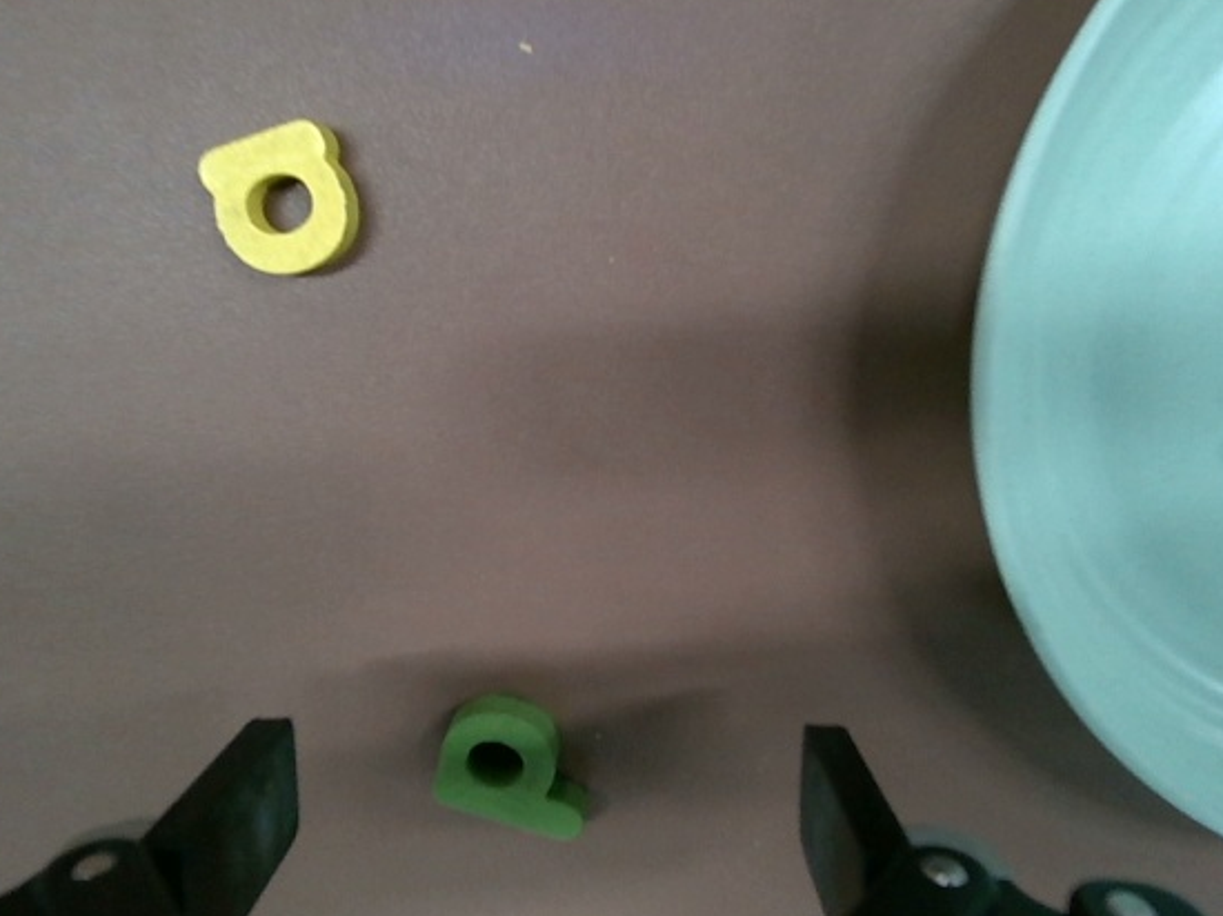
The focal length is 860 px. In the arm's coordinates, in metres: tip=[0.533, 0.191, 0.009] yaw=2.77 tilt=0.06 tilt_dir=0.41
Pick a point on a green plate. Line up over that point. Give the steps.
Green plate: at (1148, 316)
Where the gripper would land: (563, 706)
Offset right in the image: about 0.108 m
Offset up in the image: about 0.081 m
Image right, in the arm's axes = (cos(yaw), sin(yaw)) = (cos(2.77), sin(2.77)) = (-0.932, 0.363)
Image up, in the arm's axes = (-sin(yaw), cos(yaw)) = (-0.363, -0.932)
Move = offset right * image right + offset up * image up = 0.108 * (-0.932, 0.363) + 0.081 * (-0.363, -0.932) = (-0.130, -0.036) m
New position = tip + move = (0.533, 0.191) + (-0.130, -0.036) = (0.403, 0.155) m
Distance to move = sqrt((-0.130)^2 + (-0.036)^2) = 0.135 m
Lined up to begin with (within 0.02 m)? 0.135 >= 0.02, so no
